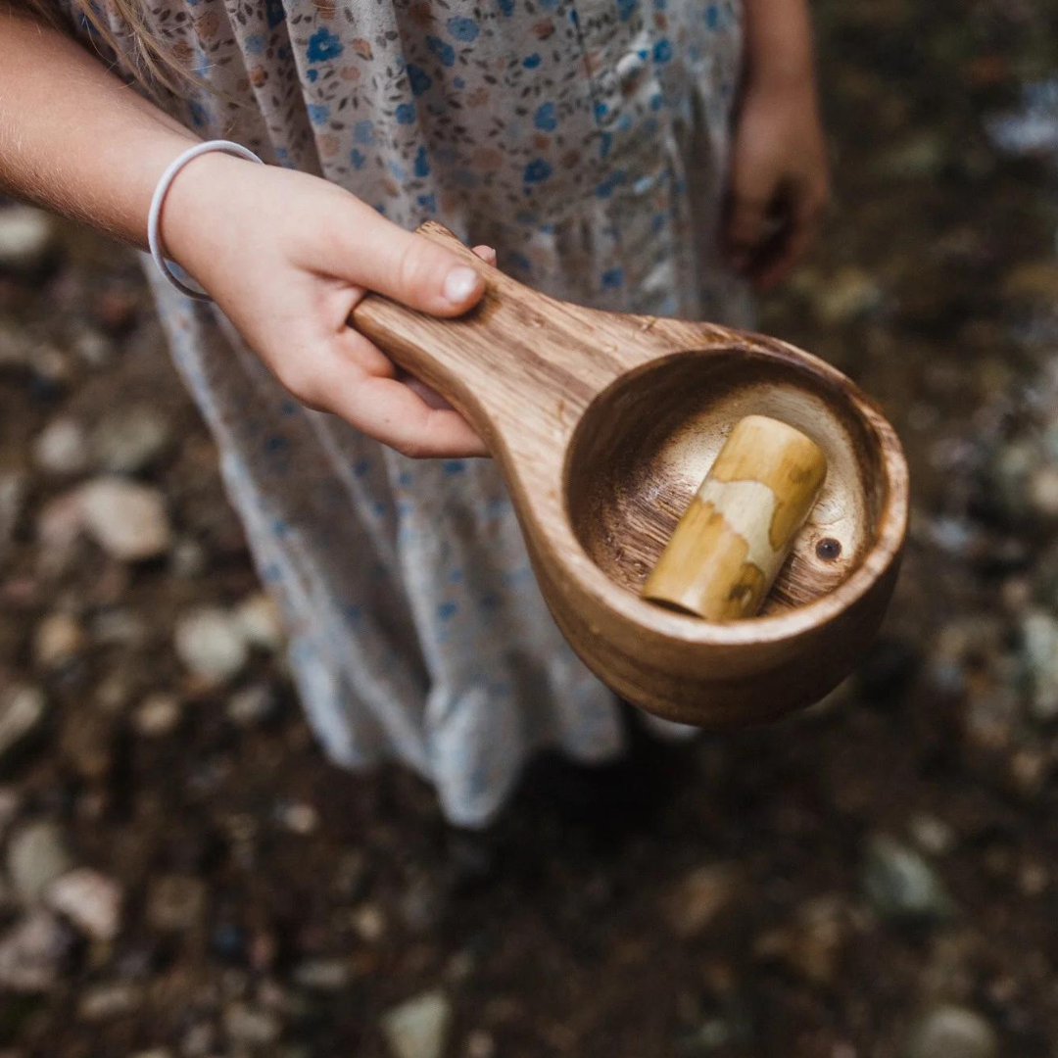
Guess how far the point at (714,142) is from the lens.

~62.7 cm.

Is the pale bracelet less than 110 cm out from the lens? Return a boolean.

True

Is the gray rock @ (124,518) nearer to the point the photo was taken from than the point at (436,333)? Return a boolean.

False

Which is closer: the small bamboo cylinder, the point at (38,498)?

The small bamboo cylinder.

